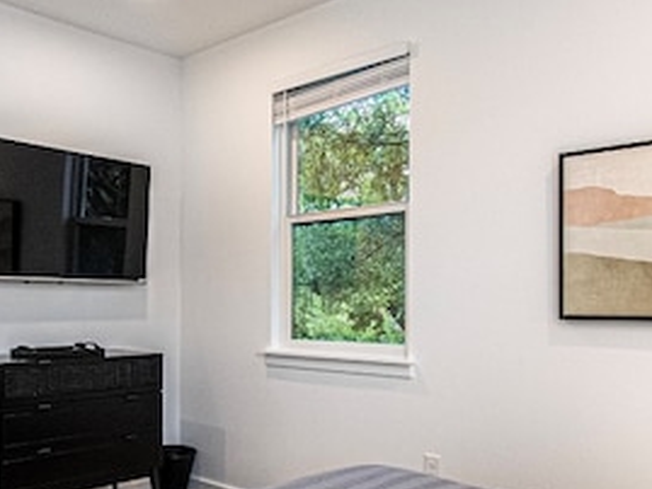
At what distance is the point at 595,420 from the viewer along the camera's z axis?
2.82m

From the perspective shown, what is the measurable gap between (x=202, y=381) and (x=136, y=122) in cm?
163

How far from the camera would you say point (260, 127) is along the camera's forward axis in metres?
4.17

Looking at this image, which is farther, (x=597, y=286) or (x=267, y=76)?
(x=267, y=76)

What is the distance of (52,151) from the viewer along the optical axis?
370cm

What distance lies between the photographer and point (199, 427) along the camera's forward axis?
4.33 metres

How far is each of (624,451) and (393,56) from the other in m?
2.04

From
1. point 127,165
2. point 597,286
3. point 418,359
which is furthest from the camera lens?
point 127,165

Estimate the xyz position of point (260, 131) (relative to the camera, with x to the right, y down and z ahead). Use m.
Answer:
(-0.39, -0.63, 4.16)

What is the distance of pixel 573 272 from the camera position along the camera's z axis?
289 cm

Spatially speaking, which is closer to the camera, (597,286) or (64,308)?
(597,286)

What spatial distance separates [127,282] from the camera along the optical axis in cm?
419

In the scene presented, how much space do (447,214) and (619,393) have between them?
1.06m

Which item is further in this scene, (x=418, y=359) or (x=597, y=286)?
(x=418, y=359)

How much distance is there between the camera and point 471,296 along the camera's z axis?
3220mm

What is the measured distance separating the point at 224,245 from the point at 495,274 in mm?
1765

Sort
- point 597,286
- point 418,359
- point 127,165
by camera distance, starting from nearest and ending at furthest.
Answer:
1. point 597,286
2. point 418,359
3. point 127,165

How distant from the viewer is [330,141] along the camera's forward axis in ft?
13.0

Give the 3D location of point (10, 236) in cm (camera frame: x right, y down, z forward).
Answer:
(-160, -4, 352)

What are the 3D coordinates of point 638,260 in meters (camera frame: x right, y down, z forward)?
(1.14, 0.07, 2.74)

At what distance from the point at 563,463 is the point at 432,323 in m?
0.83

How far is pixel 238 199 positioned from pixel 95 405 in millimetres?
1461

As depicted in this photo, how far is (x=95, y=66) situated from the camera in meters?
4.15
